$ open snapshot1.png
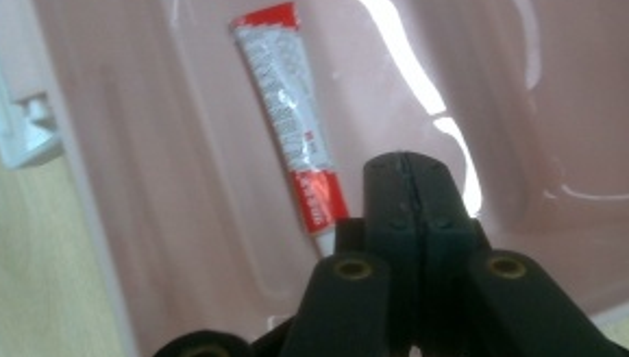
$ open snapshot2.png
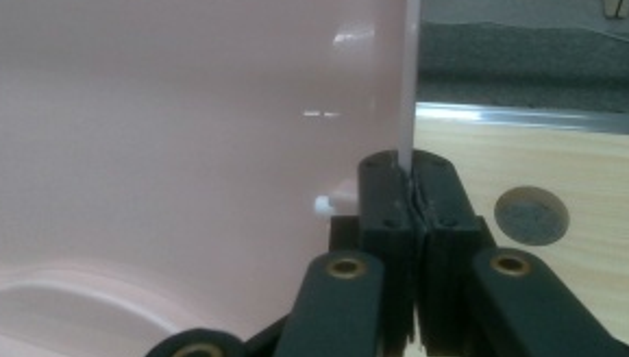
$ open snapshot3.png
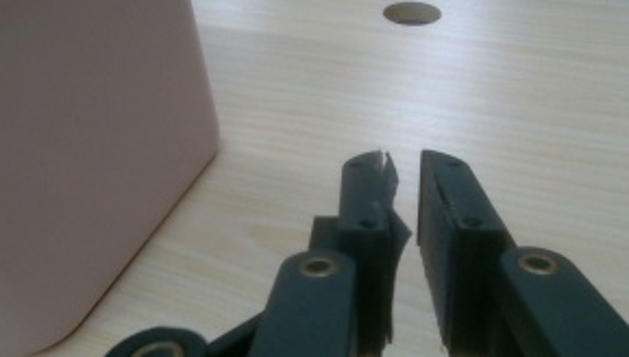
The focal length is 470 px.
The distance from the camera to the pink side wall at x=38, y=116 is 15.7cm.
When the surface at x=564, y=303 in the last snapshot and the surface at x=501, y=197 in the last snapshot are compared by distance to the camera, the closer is the surface at x=564, y=303 in the last snapshot.
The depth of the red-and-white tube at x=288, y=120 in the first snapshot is 22.5cm.
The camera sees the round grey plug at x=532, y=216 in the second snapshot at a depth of 32.1cm.
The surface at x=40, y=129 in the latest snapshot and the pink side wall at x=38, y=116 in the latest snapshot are 0.4cm apart.
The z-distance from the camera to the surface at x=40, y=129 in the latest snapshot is 15.9cm.
